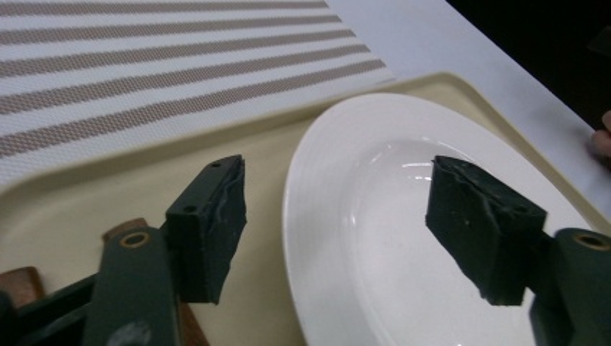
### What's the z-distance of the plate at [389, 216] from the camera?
Estimated at 19 cm.

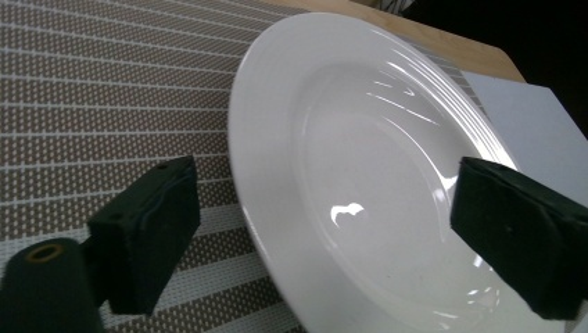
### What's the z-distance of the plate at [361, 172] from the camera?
Estimated at 18 cm.

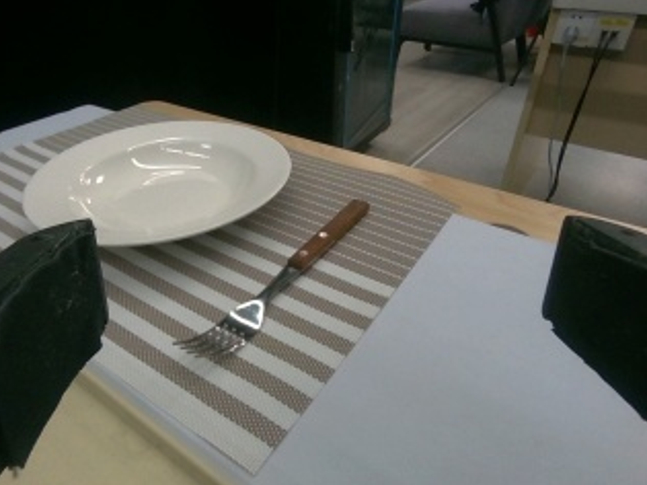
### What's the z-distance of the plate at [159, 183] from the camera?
Estimated at 40 cm.

